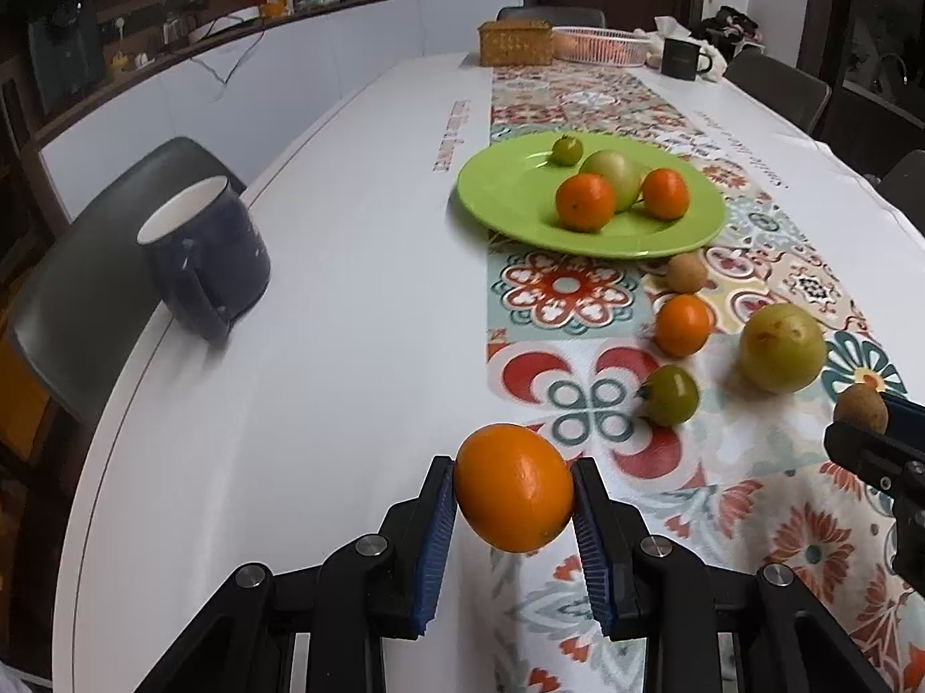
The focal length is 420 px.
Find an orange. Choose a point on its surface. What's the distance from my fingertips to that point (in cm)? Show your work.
Where the fingertips would meet: pixel (512, 472), depth ≈ 13.1 cm
Orange: pixel (511, 482), depth ≈ 9.6 cm
Forward = object depth - fingertip depth = 9.6 - 13.1 = -3.5 cm
Right of the fingertips ≈ 0.0 cm
Down from the fingertips ≈ -0.7 cm
Straight-line distance = sqrt(forward^2 + right^2 + down^2) = sqrt((-3.5)^2 + 0.0^2 + (-0.7)^2) = 3.6 cm
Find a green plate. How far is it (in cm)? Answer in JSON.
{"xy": [508, 184], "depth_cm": 32.4}
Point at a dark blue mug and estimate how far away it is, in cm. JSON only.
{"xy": [208, 259], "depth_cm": 20.3}
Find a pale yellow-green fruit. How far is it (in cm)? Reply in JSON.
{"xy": [781, 345], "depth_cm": 16.8}
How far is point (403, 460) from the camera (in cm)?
18.2
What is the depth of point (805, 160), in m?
0.443
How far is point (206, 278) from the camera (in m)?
0.207
